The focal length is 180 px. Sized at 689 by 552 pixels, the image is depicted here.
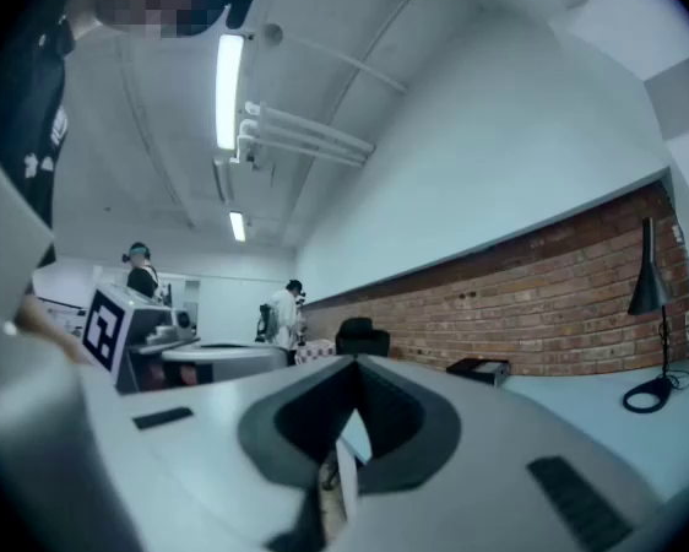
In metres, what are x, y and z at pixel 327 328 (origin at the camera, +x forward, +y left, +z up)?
(2.838, 0.263, -0.818)

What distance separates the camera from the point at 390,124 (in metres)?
1.380

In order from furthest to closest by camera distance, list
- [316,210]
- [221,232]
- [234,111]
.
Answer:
[221,232] > [316,210] > [234,111]

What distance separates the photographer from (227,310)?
3802 millimetres

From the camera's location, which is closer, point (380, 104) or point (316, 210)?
point (380, 104)

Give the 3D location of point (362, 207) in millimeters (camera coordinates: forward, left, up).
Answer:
(1791, -177, 696)

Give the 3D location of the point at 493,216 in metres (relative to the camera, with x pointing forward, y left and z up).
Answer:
(0.669, -0.686, 0.269)

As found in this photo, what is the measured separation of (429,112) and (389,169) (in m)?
0.565

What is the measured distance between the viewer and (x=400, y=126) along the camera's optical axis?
1.263m

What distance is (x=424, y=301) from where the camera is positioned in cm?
120.0

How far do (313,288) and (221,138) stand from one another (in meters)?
2.494

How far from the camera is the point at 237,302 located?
3925mm

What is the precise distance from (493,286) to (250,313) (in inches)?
173.95

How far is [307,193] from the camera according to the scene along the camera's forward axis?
275.9cm

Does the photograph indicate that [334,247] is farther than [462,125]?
Yes

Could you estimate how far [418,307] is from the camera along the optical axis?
1.246 meters

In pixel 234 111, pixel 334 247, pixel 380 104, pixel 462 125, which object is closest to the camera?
pixel 462 125

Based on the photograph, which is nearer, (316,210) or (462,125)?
(462,125)

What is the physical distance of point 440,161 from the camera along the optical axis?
0.925 meters

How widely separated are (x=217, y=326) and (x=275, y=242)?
2421 mm

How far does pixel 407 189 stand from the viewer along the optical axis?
1201 mm

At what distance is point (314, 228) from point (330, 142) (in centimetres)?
187.6

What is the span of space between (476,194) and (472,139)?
0.340 metres
